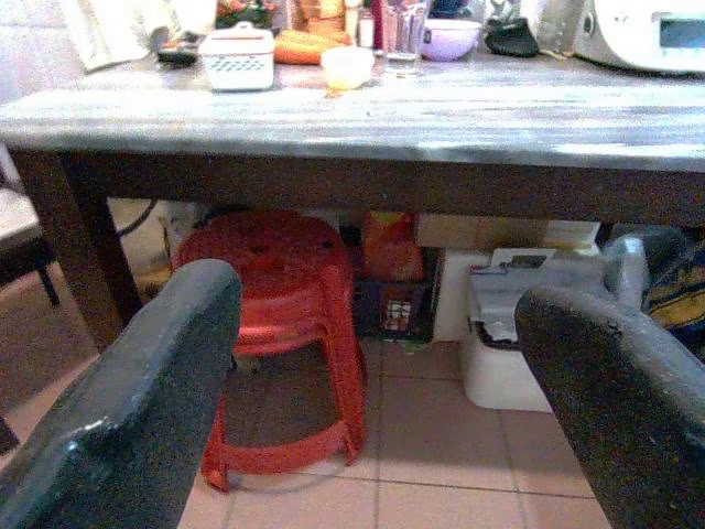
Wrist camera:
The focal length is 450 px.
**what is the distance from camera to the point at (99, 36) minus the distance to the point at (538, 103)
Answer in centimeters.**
43.1 cm

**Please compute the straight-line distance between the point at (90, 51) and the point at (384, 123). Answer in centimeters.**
89.1 cm

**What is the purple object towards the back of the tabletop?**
It looks like a purple bowl.

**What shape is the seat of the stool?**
The seat of the stool is round.

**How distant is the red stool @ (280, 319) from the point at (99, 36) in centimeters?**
82.6 cm

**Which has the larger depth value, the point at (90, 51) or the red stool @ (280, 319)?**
The point at (90, 51)

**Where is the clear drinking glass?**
The clear glass is on top of the table.

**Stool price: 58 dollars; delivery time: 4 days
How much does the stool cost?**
58 dollars

